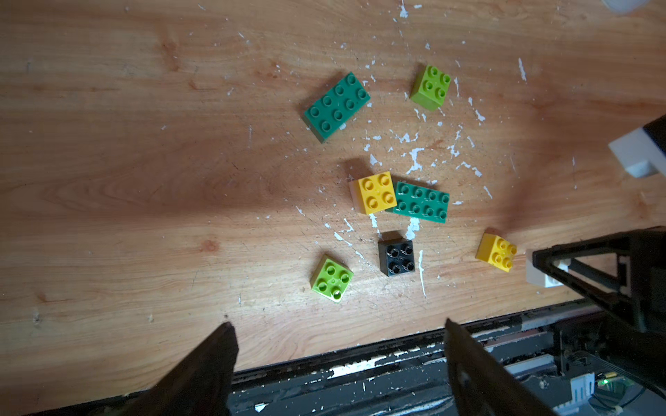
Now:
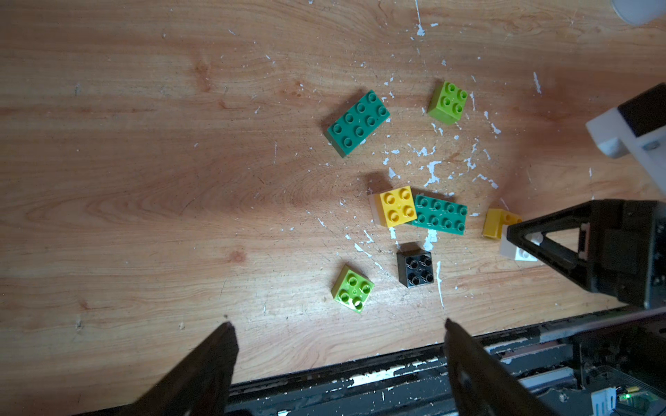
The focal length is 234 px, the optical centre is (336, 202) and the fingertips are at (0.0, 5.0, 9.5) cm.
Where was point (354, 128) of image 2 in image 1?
[333, 111]
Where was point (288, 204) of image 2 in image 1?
[264, 191]
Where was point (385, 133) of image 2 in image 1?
[366, 119]
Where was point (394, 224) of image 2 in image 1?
[373, 211]
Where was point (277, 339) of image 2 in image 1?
[253, 331]
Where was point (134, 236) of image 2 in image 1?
[97, 224]
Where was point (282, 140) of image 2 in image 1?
[257, 124]
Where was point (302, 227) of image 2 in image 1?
[279, 215]
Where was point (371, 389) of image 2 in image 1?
[351, 379]
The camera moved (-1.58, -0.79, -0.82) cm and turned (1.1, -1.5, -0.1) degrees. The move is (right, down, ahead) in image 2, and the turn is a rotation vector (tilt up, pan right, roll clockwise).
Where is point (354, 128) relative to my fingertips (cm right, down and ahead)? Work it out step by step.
In image 1: (333, 111)
Lens distortion: small
With the camera's turn undone = (333, 111) rotated by (-1.1, 1.5, 0.1) degrees = (339, 116)
Disparity in x = 339 − 354 = -15 px
Pixels from centre = 339 − 336 = 3 px
Depth = (focal length × move right − pixels from centre × move ahead) / disparity = (234 × (-1.58) − 3 × (-0.82)) / (-15) = (-369.72 − (-2.46)) / (-15) = -367.26 / (-15) = 24.5 cm
Right of the camera ≈ 1.9 cm
Down from the camera ≈ -7.2 cm
Offset = (right, down, depth) − fingertips = (1.9, -7.2, 24.5) − (0.0, 5.0, 9.5) = (1.9, -12.2, 15.0) cm
Is that point where the fingertips would close? no
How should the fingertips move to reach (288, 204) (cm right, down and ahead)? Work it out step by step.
In image 1: (264, 191)
Lens distortion: small
With the camera's turn undone = (264, 191) rotated by (-1.1, 1.5, 0.1) degrees = (271, 195)
Disparity in x = 271 − 288 = -17 px
Pixels from centre = 271 − 336 = -65 px
Depth = (focal length × move right − pixels from centre × move ahead) / disparity = (234 × (-1.58) − (-65) × (-0.82)) / (-17) = (-369.72 − 53.3) / (-17) = -423.02 / (-17) = 24.9 cm
Right of the camera = (x − centre x) × depth / focal length = (288 − 336) × 24.9 / 234 = -5.1 cm
Down from the camera = (y − centre y) × depth / focal length = (204 − 202) × 24.9 / 234 = 0.2 cm
Offset = (right, down, depth) − fingertips = (-5.1, 0.2, 24.9) − (0.0, 5.0, 9.5) = (-5.1, -4.8, 15.4) cm
Is that point where the fingertips would close? no
